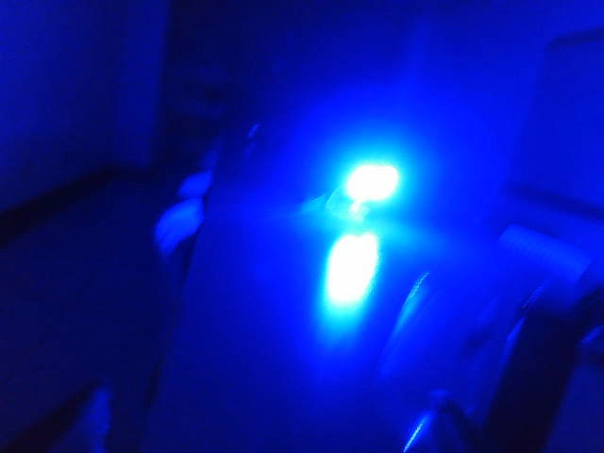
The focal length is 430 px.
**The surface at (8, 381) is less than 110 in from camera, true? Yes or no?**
Yes

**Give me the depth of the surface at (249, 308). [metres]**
Approx. 0.783 m

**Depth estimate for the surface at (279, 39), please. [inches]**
Approx. 82.2 in

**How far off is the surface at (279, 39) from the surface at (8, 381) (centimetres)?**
Approx. 181.8 cm

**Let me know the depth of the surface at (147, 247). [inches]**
Approx. 119.0 in

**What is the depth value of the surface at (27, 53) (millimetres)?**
Approx. 2712 mm

